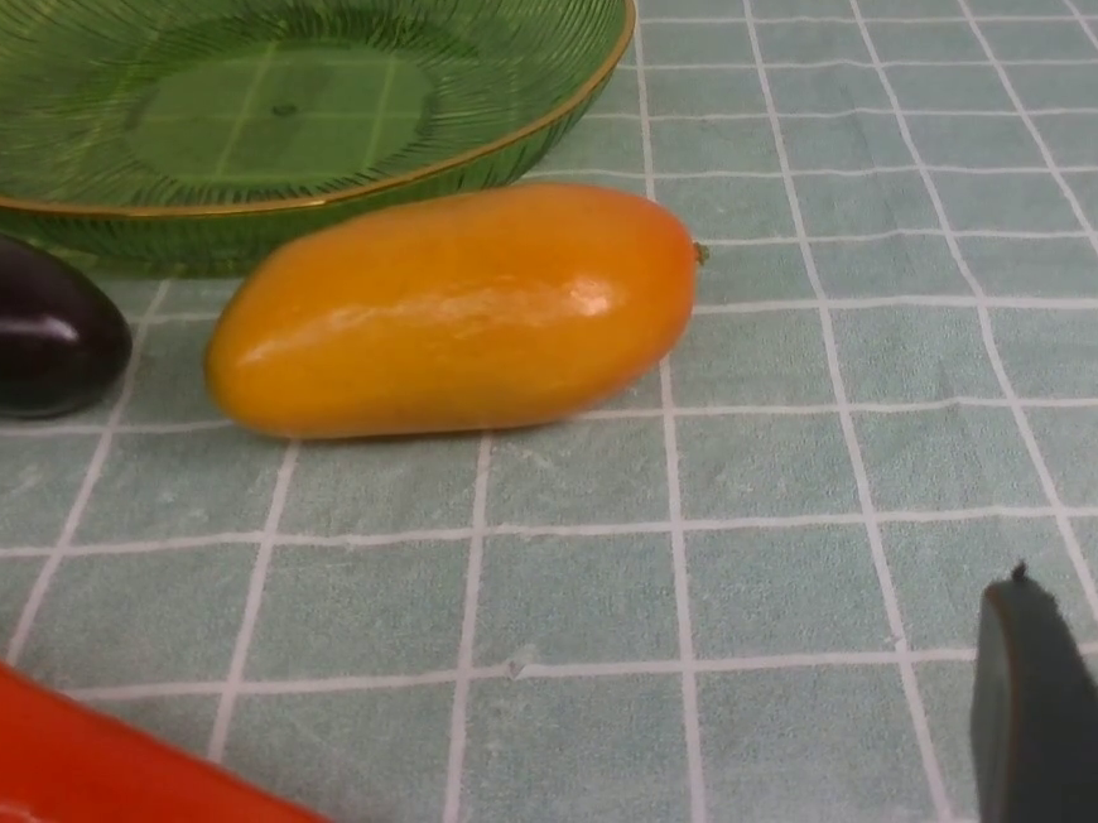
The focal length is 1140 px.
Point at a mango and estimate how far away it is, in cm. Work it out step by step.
Position in the image: (452, 313)
Edge pixels: (215, 329), (694, 292)
Size in pixels = √((694 − 215)² + (329 − 292)²) = 480 px
Physical size ≈ 11.3 cm
Distance from the camera = focal length × physical size ÷ size in pixels = 1140 × 11.3 ÷ 480 = 26.8 cm
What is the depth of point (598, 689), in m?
0.243
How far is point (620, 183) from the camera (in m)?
0.387
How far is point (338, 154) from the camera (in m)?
0.399
